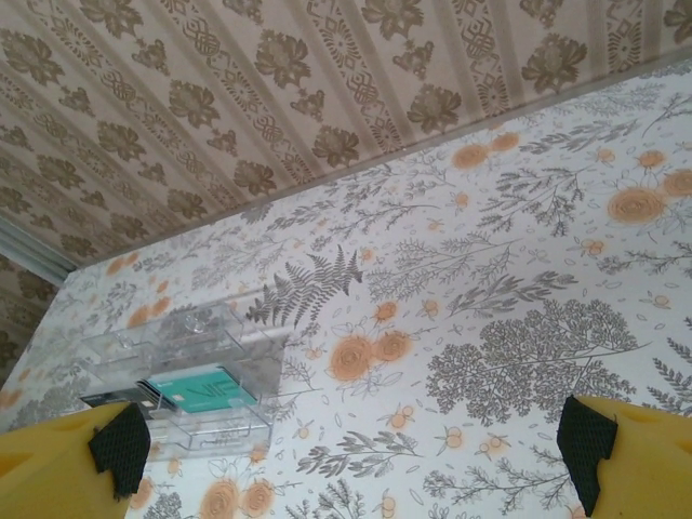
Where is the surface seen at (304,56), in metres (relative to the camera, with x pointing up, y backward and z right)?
(0.237, -0.491, -0.052)

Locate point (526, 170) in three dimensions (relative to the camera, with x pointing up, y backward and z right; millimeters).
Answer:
(92, -436, 183)

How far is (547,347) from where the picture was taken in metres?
0.322

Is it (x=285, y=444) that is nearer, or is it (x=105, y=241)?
(x=285, y=444)

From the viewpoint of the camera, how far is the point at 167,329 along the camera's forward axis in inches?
20.92

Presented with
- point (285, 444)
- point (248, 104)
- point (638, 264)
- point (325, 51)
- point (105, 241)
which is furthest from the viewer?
point (105, 241)

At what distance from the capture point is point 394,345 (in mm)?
385

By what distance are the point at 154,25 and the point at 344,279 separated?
0.360 meters

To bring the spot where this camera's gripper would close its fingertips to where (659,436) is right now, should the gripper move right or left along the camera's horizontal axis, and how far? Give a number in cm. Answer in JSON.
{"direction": "right", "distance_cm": 5.1}

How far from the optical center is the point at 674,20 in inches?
17.15

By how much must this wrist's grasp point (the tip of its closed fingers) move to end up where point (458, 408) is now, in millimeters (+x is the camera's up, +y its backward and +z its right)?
(-80, -233, 84)

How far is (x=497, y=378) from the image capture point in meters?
0.325

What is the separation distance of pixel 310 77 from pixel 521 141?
25.8cm

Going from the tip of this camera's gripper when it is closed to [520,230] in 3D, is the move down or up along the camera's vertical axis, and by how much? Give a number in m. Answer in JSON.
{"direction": "up", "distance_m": 0.062}

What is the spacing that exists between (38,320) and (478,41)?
0.882m

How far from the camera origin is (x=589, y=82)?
0.483 meters

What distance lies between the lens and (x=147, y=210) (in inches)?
28.15

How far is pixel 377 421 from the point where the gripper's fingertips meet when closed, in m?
0.276

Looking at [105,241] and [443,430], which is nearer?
[443,430]

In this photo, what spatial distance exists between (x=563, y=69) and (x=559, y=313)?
1.021 ft

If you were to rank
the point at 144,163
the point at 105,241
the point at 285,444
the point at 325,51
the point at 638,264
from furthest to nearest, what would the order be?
the point at 105,241 → the point at 144,163 → the point at 325,51 → the point at 285,444 → the point at 638,264

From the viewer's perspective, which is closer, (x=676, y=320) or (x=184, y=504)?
(x=676, y=320)

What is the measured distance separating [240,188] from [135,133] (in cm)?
16.3

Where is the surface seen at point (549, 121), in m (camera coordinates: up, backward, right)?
(0.151, -0.460, 0.220)

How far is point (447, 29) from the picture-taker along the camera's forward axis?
45.8cm

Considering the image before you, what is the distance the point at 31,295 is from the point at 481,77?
866 mm

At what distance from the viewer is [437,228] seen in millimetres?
445
